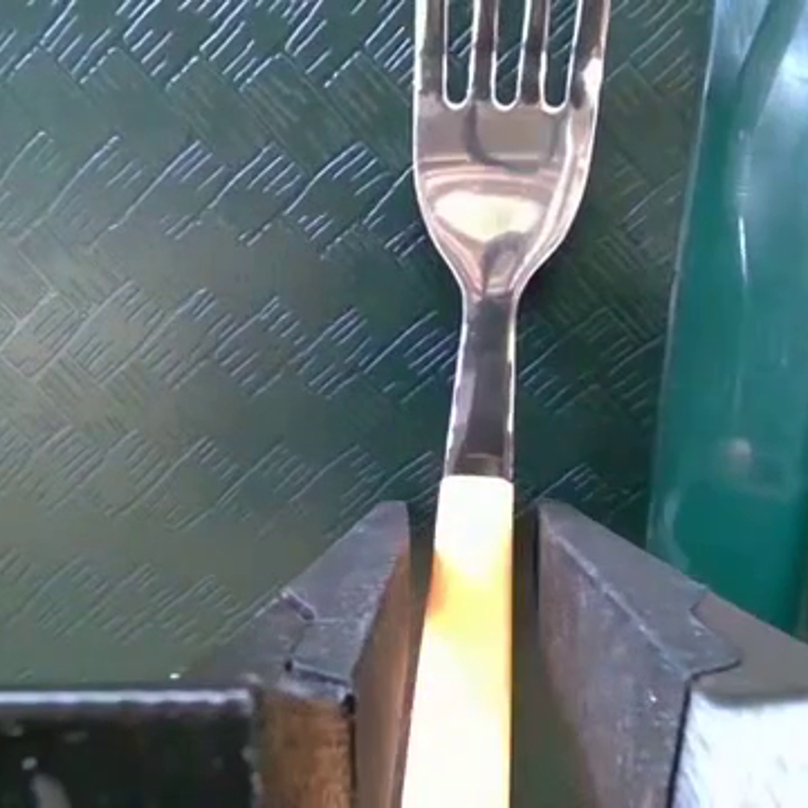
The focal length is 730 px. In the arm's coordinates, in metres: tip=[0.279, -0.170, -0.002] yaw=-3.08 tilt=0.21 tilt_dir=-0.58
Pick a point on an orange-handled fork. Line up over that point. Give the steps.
Orange-handled fork: pixel (490, 203)
Spot straight below the gripper: (478, 530)
Offset right in the picture: about 0.001 m
Offset up in the picture: about 0.047 m
Picture right, in the arm's axes = (cos(yaw), sin(yaw)) = (cos(-3.08), sin(-3.08)) = (-0.998, -0.062)
Picture up, in the arm's axes = (-sin(yaw), cos(yaw)) = (0.062, -0.998)
Move = offset right * picture right + offset up * picture up = 0.001 * (-0.998, -0.062) + 0.047 * (0.062, -0.998) = (0.002, -0.047) m
New position = tip + move = (0.279, -0.170) + (0.002, -0.047) = (0.281, -0.217) m
Length of the move = sqrt(0.002^2 + (-0.047)^2) = 0.047 m
Lined up before moving (within 0.02 m)? 0.047 >= 0.02, so no
